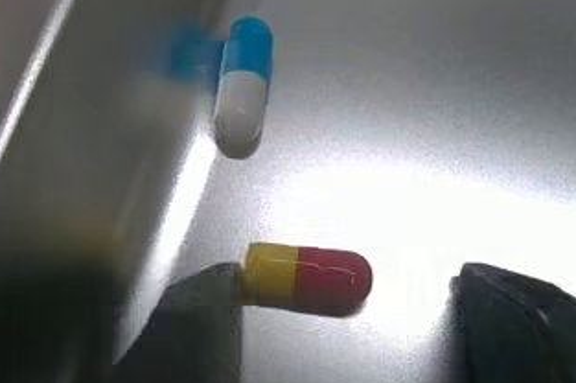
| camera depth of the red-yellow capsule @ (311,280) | 0.10 m. |
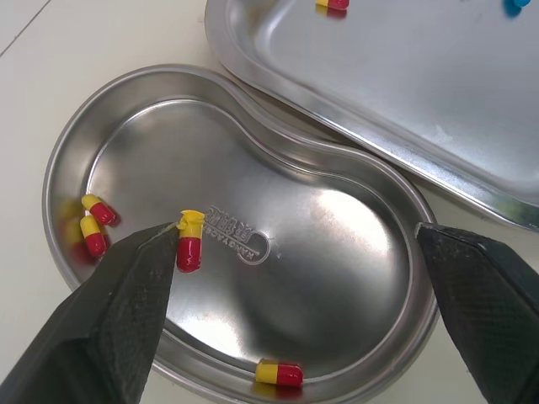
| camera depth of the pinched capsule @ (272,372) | 0.13 m. |
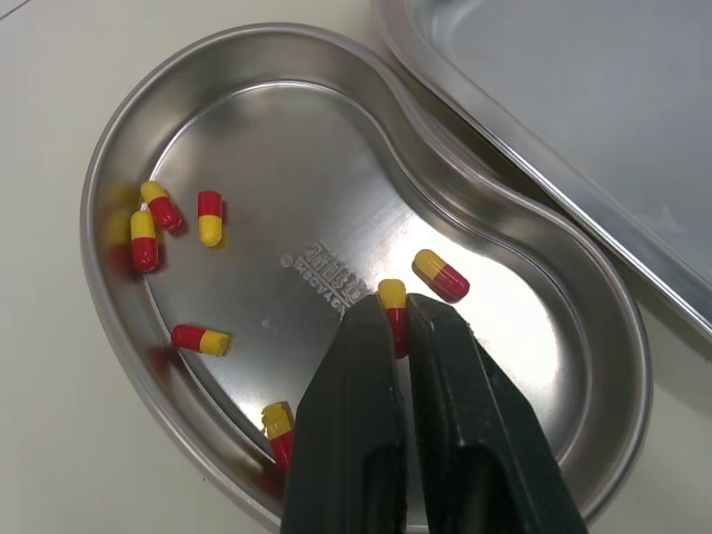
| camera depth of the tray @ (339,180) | 0.15 m. |
